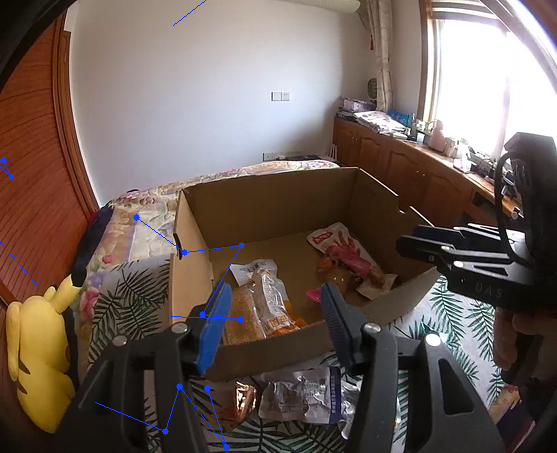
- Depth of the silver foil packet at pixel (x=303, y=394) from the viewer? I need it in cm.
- about 16.7 centimetres
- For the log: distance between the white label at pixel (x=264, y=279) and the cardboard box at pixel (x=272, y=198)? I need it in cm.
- about 12.9 centimetres
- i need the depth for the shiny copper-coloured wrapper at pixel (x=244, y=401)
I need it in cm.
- about 16.5 centimetres
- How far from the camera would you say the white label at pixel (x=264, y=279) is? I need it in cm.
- about 28.7 centimetres
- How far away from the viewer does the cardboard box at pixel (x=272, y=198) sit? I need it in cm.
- about 33.9 centimetres
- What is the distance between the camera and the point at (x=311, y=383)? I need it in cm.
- about 17.8 centimetres
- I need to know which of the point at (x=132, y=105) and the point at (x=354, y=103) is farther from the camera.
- the point at (x=354, y=103)
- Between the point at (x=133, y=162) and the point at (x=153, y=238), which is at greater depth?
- the point at (x=133, y=162)
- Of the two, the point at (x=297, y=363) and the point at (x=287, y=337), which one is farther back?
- the point at (x=297, y=363)
